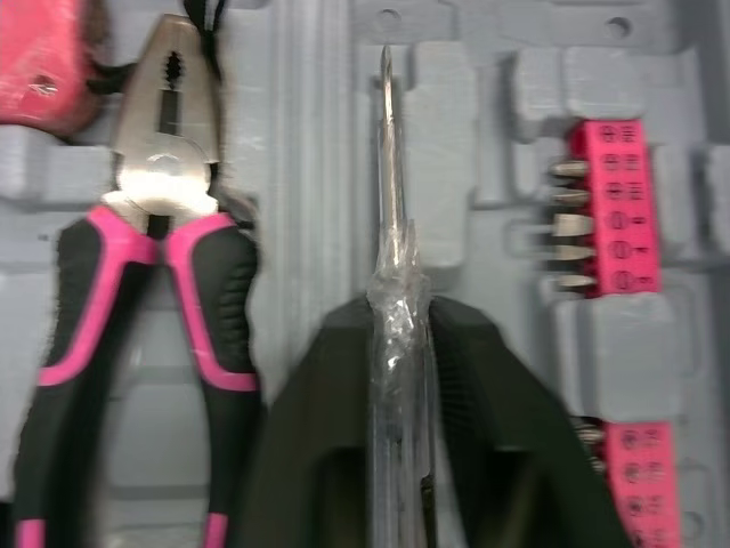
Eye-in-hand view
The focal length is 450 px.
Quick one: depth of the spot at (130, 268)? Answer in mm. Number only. 105
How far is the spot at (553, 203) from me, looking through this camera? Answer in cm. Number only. 12.0
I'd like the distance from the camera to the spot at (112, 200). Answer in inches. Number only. 4.3
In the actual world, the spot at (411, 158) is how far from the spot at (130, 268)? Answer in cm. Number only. 7.4
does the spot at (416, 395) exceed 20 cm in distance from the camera no
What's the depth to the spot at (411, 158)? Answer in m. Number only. 0.115
